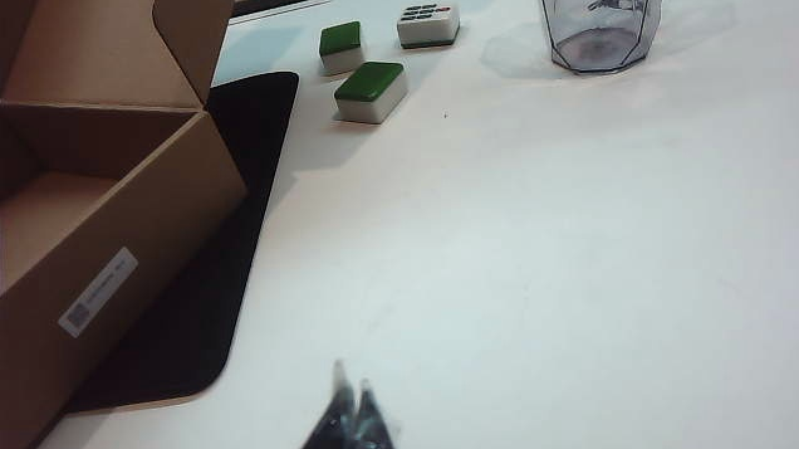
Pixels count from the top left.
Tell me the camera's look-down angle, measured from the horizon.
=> 42°
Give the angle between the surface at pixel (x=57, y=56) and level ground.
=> 36°
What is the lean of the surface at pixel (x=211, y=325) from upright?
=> 90°
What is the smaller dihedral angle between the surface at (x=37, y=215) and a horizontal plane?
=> 1°
